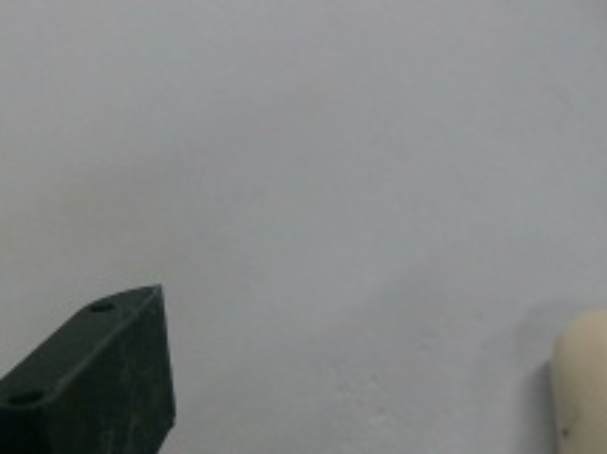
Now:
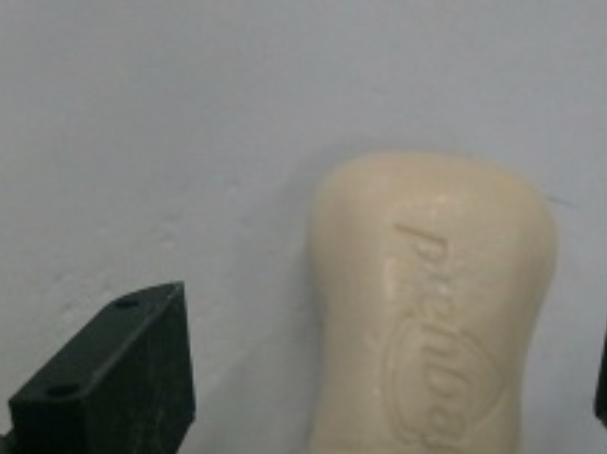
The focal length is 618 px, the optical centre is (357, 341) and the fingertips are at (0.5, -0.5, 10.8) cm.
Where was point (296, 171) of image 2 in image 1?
[528, 314]
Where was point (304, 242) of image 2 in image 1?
[537, 369]
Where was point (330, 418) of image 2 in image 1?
out of view
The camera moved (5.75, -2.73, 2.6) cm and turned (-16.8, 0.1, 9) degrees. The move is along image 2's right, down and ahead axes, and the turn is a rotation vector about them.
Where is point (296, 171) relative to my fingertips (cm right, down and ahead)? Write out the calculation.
In image 1: (528, 314)
Lens distortion: small
With the camera's turn undone = (528, 314) rotated by (16.8, -0.1, -9) degrees = (516, 96)
Disparity in x = 516 - 296 = 220 px
Pixels from centre = 516 - 357 = 159 px
Depth = (focal length × move right - pixels from centre × move ahead) / disparity = (618 × 5.75 - 159 × 2.6) / 220 = (3553.5 - 413.4) / 220 = 3140.1 / 220 = 14.3 cm
Right of the camera = (x - centre x) × depth / focal length = (296 - 357) × 14.3 / 618 = -1.4 cm
Down from the camera = (y - centre y) × depth / focal length = (171 - 341) × 14.3 / 618 = -3.9 cm
From the fingertips = (right, down, depth) - fingertips = (-1.4, -3.9, 14.3) - (0.5, -0.5, 10.8) = (-1.9, -3.4, 3.5) cm
Between the fingers? no
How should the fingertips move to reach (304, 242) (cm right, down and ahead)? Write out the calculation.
In image 1: (537, 369)
Lens distortion: small
With the camera's turn undone = (537, 369) rotated by (16.8, -0.1, -9) degrees = (530, 155)
Disparity in x = 530 - 304 = 226 px
Pixels from centre = 530 - 357 = 173 px
Depth = (focal length × move right - pixels from centre × move ahead) / disparity = (618 × 5.75 - 173 × 2.6) / 226 = (3553.5 - 449.8) / 226 = 3103.7 / 226 = 13.7 cm
Right of the camera = (x - centre x) × depth / focal length = (304 - 357) × 13.7 / 618 = -1.2 cm
Down from the camera = (y - centre y) × depth / focal length = (242 - 341) × 13.7 / 618 = -2.2 cm
From the fingertips = (right, down, depth) - fingertips = (-1.2, -2.2, 13.7) - (0.5, -0.5, 10.8) = (-1.7, -1.7, 2.9) cm
Between the fingers? no
